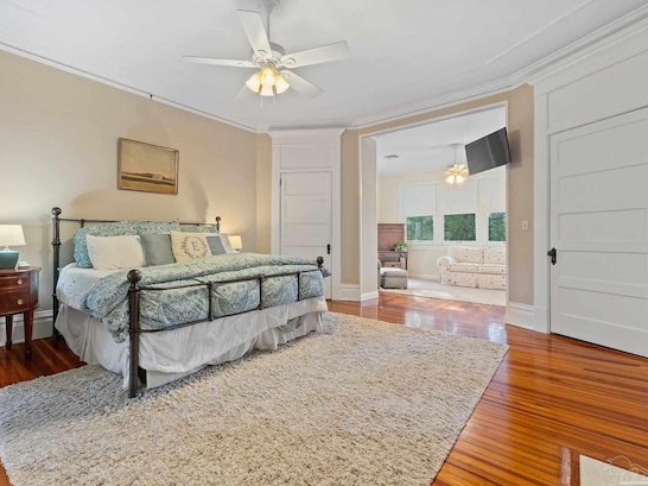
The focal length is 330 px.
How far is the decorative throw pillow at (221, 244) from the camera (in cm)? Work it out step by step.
Opposite edges: (206, 235), (234, 251)
Physical size ≈ 41.6 cm
Apparent size = √((234 - 206)² + (251 - 235)²) = 32 px
Depth = focal length · physical size / apparent size = 330 · 41.6 / 32 = 429.0 cm
